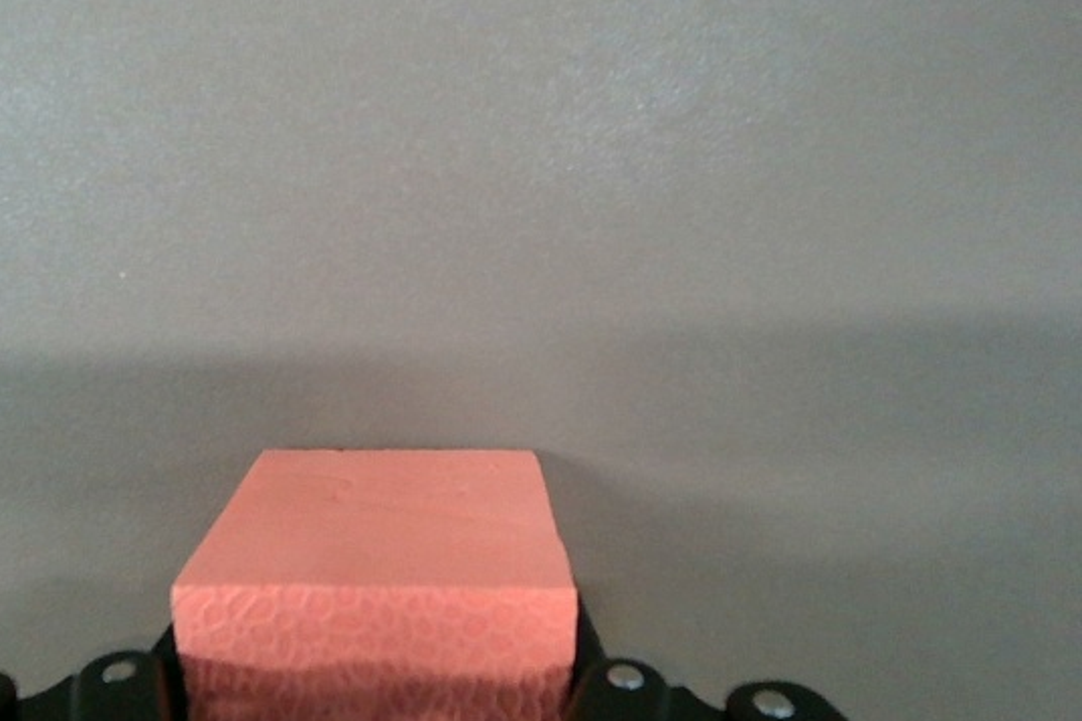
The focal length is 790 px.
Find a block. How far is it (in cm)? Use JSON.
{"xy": [376, 602], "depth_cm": 11.4}
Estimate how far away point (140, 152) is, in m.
0.164
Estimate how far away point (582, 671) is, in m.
0.120
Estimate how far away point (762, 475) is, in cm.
17.2
